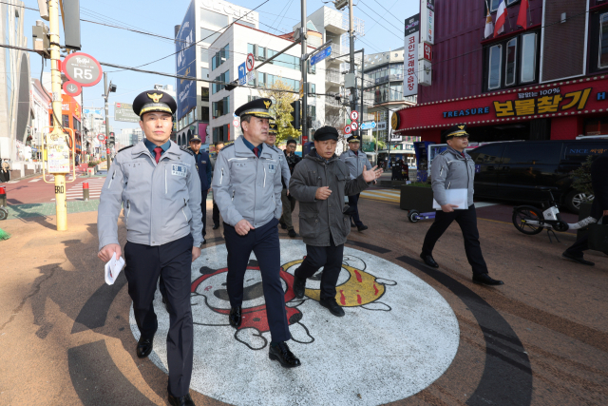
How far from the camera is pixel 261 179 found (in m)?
2.85

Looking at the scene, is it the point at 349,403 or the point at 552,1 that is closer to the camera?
the point at 349,403

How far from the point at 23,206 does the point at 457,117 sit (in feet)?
58.3

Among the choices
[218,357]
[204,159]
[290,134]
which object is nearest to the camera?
[218,357]

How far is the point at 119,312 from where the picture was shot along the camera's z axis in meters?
3.45

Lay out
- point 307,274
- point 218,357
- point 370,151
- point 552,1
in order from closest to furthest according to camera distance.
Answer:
point 218,357, point 307,274, point 552,1, point 370,151

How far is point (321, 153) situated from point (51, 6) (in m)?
7.04

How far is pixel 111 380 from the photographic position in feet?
7.86

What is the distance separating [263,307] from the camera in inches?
139

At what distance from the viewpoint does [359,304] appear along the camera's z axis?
3.64 m

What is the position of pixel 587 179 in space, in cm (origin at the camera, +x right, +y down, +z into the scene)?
(564, -47, 664)

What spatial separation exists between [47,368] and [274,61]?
117 feet

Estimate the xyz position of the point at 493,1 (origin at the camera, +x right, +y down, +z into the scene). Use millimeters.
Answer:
(8676, -9219, 15266)

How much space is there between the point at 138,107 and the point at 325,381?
7.63ft

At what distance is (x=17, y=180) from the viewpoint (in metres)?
23.8

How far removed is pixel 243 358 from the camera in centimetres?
265

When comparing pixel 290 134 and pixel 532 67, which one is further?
pixel 290 134

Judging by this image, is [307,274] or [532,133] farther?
[532,133]

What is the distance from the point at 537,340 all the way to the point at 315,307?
2051 millimetres

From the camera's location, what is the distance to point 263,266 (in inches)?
107

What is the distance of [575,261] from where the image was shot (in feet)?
17.0

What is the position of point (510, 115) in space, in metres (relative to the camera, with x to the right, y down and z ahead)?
(8.85, -3.74, 14.28)

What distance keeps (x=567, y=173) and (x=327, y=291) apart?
29.8 ft
